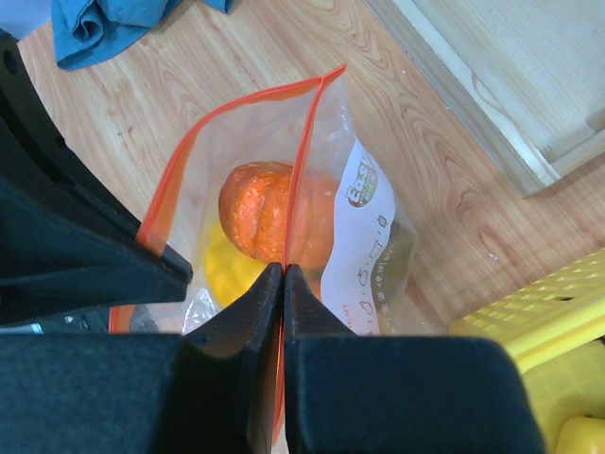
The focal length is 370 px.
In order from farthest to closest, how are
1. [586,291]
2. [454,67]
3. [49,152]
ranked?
[454,67] > [586,291] > [49,152]

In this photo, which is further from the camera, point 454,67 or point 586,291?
point 454,67

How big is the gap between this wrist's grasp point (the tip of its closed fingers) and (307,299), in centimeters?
4.6

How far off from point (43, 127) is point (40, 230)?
3.9 centimetres

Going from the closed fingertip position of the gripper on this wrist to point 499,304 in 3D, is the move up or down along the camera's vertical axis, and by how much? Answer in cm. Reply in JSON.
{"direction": "down", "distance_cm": 5.3}

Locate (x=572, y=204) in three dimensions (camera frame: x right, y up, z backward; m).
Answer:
(0.273, 0.020, -0.365)

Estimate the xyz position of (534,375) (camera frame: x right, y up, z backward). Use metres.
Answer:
(0.225, -0.144, -0.348)

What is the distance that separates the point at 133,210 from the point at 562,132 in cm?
48.3

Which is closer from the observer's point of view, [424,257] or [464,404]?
[464,404]

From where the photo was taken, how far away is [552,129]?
0.372 metres

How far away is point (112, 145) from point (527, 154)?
18.36 inches

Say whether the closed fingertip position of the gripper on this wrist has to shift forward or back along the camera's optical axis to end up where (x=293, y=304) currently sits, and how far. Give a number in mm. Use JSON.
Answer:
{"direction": "back", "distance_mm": 50}

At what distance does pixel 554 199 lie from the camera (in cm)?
36.8

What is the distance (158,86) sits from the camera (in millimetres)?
464

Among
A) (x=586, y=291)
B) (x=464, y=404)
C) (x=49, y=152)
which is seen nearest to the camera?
(x=464, y=404)

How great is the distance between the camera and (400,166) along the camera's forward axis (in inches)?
15.70

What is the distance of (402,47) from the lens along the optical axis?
41.3cm

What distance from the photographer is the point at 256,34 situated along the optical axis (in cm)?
44.9

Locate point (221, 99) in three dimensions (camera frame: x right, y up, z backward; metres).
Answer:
(-0.095, 0.152, -0.446)

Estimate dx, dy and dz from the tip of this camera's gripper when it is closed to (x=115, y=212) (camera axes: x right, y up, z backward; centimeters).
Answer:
(-7.1, 2.5, -0.5)

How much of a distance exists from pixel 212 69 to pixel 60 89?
0.216m

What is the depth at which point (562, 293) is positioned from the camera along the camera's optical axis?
243 millimetres

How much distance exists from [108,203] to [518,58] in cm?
42.5

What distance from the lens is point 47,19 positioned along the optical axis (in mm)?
506

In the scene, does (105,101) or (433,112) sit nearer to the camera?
(433,112)

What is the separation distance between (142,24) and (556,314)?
0.518 metres

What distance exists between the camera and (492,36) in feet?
1.294
